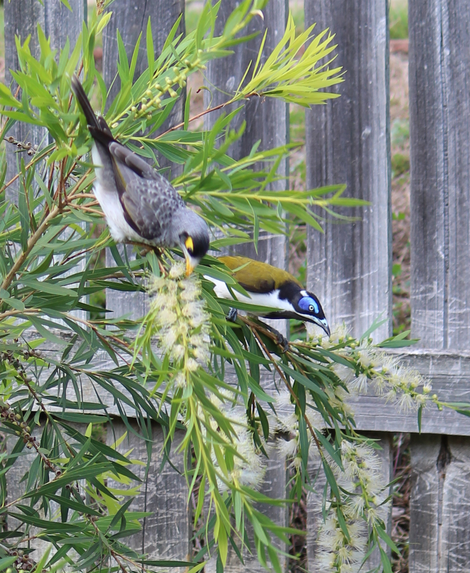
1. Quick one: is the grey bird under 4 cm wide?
no
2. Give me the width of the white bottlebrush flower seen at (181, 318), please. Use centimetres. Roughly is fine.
5 cm
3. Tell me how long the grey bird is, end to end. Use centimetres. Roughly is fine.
25 cm
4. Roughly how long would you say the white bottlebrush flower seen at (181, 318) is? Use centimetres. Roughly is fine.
10 cm
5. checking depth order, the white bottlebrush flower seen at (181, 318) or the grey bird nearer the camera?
the white bottlebrush flower
